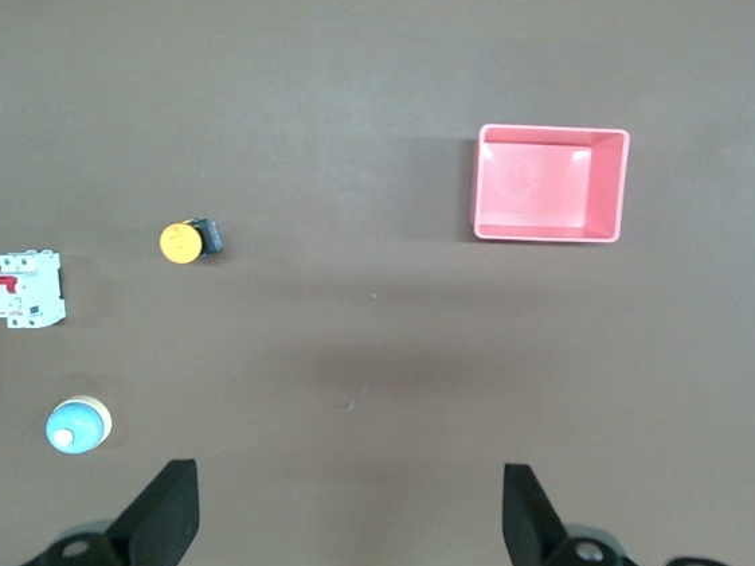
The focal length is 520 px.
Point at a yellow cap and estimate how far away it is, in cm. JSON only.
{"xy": [179, 238], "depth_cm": 49.6}
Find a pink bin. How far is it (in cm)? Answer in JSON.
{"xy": [550, 184], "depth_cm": 57.1}
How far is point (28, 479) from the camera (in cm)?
61.9
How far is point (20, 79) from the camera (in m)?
0.540
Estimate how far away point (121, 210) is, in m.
0.566
